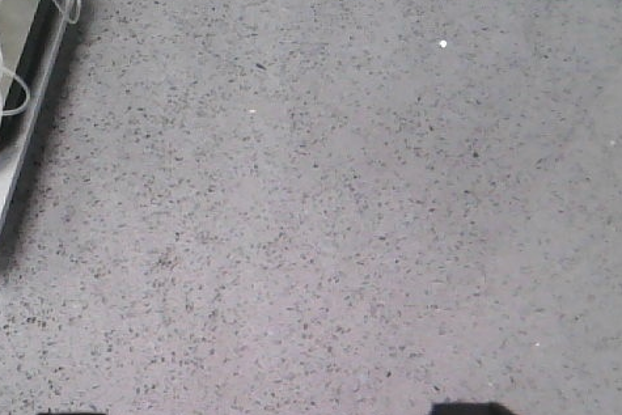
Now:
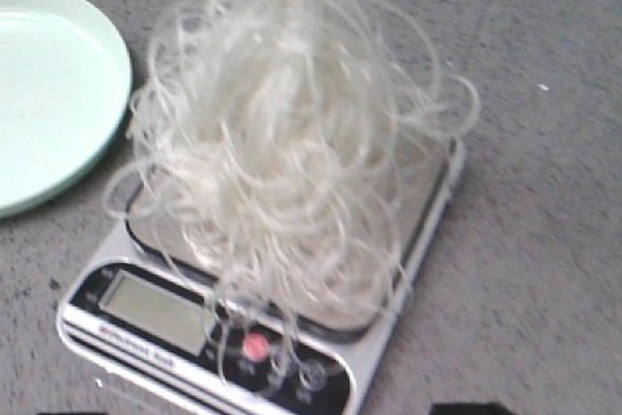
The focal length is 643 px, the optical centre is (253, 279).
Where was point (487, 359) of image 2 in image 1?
[139, 147]
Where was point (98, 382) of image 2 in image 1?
out of view
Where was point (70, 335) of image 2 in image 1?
out of view
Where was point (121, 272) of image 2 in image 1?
out of view
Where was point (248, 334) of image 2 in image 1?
out of view
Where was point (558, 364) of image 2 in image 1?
[203, 133]
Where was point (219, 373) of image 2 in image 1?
out of view
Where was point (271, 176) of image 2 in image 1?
out of view
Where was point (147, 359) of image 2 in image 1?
out of view
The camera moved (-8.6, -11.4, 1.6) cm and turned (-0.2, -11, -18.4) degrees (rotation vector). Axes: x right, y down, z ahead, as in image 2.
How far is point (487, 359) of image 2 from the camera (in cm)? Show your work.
Same point in image 1: (139, 147)
Lens distortion: small
Without the rotation = (139, 147) rotated by (0.2, 11, 18.4) degrees = (309, 136)
Parallax in y = 136 - 359 = -223 px
Pixels from centre = 136 - 279 = -143 px
Depth = (focal length * move down - pixels from centre * move ahead) / parallax = (643 * (-11.4) - (-143) * 1.6) / (-223) = (-7330.2 - (-228.8)) / (-223) = -7101.4 / (-223) = 31.8 cm
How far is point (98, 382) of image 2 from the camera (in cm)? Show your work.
Same point in image 1: out of view, so can't triangulate
Depth by eye: about 31.6 cm
